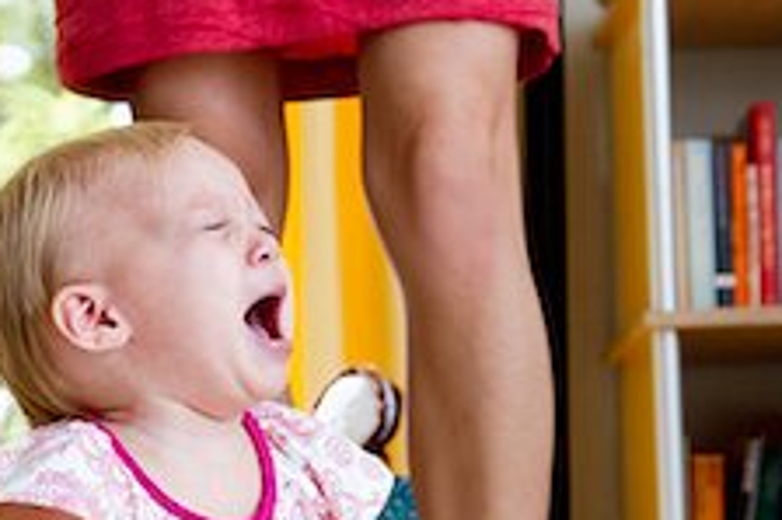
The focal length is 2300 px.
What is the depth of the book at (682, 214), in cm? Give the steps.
Edges: (678, 139), (683, 309)
Real span ≈ 22.3 cm
Span in pixels = √((683 - 678)² + (309 - 139)²) = 170 px
Distance from the camera = focal length × real span / span in pixels = 2300 × 22.3 / 170 = 301.7 cm
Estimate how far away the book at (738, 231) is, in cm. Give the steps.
Edges: (738, 138), (741, 306)
Real span ≈ 22.0 cm
Span in pixels = √((741 - 738)² + (306 - 138)²) = 168 px
Distance from the camera = focal length × real span / span in pixels = 2300 × 22.0 / 168 = 301.2 cm
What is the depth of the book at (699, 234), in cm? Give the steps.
Edges: (697, 138), (701, 310)
Real span ≈ 22.6 cm
Span in pixels = √((701 - 697)² + (310 - 138)²) = 172 px
Distance from the camera = focal length × real span / span in pixels = 2300 × 22.6 / 172 = 302.2 cm
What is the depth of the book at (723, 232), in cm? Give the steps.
Edges: (719, 138), (724, 305)
Real span ≈ 22.0 cm
Span in pixels = √((724 - 719)² + (305 - 138)²) = 167 px
Distance from the camera = focal length × real span / span in pixels = 2300 × 22.0 / 167 = 303.0 cm
